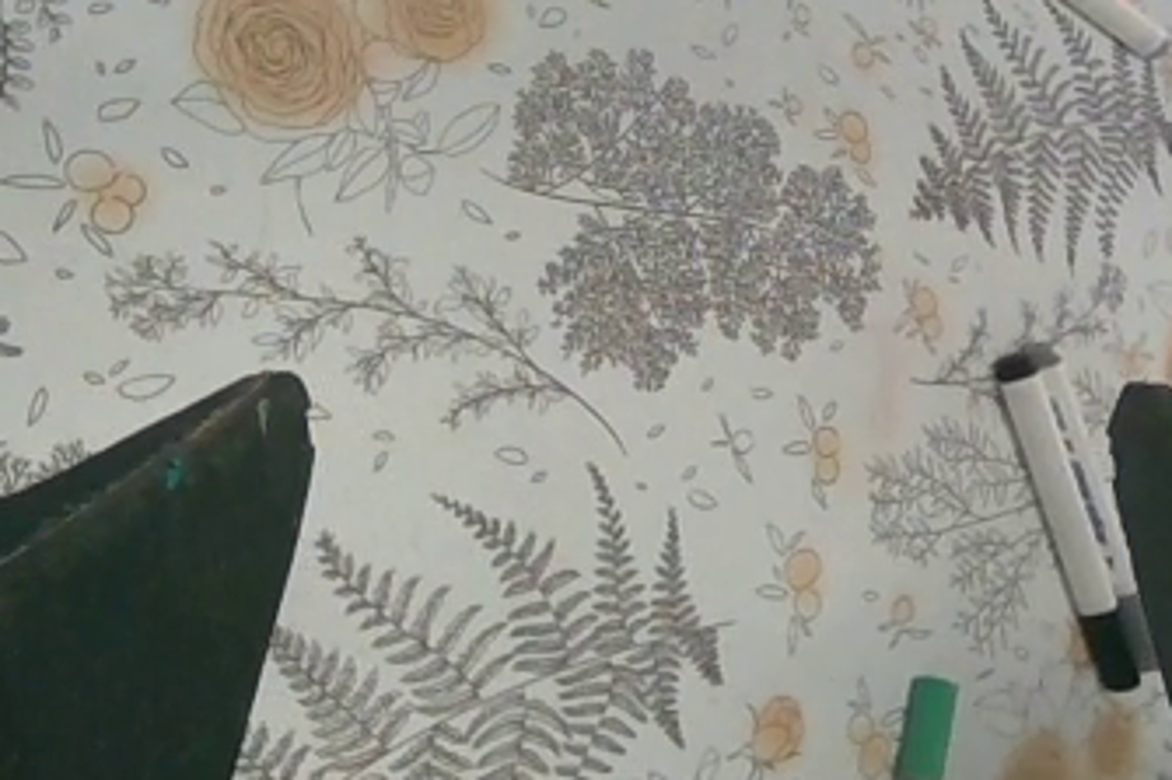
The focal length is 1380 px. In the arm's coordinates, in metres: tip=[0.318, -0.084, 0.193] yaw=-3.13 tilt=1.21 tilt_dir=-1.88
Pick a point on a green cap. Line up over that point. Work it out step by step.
Green cap: pixel (925, 753)
Where the gripper would land: (165, 467)
Gap right in the image ≈ 0.221 m
Gap up in the image ≈ -0.074 m
Image right, in the arm's axes = (cos(yaw), sin(yaw)) = (cos(-3.13), sin(-3.13)) = (-1.000, -0.012)
Image up, in the arm's axes = (-sin(yaw), cos(yaw)) = (0.012, -1.000)
Move = gap right * image right + gap up * image up = 0.221 * (-1.000, -0.012) + (-0.074) * (0.012, -1.000) = (-0.222, 0.071) m
Target = tip + move = (0.318, -0.084) + (-0.222, 0.071) = (0.096, -0.013) m
Length of the move = sqrt((-0.222)^2 + 0.071^2) = 0.233 m
Lined up to begin with (within 0.02 m)? 0.233 >= 0.02, so no
